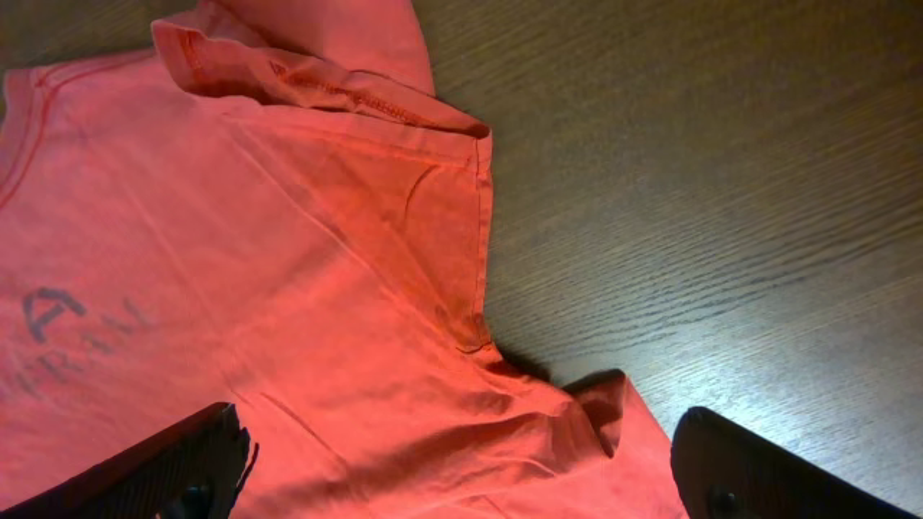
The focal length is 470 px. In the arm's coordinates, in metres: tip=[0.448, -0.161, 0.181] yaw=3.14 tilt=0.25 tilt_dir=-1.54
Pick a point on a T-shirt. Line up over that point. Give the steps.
T-shirt: pixel (245, 172)
Going straight down, the gripper lands at: (461, 261)
Offset right in the picture ~ -0.126 m
Offset up in the picture ~ 0.052 m
Picture right, in the arm's axes = (cos(yaw), sin(yaw)) = (cos(3.14), sin(3.14)) = (-1.000, 0.002)
Picture up, in the arm's axes = (-sin(yaw), cos(yaw)) = (-0.002, -1.000)
Move = offset right * picture right + offset up * picture up = -0.126 * (-1.000, 0.002) + 0.052 * (-0.002, -1.000) = (0.126, -0.052) m
Target = tip + move = (0.448, -0.161) + (0.126, -0.052) = (0.574, -0.213) m
Distance to move = sqrt(0.126**2 + (-0.052)**2) = 0.136 m
Lined up already (within 0.02 m)? 0.136 >= 0.02, so no
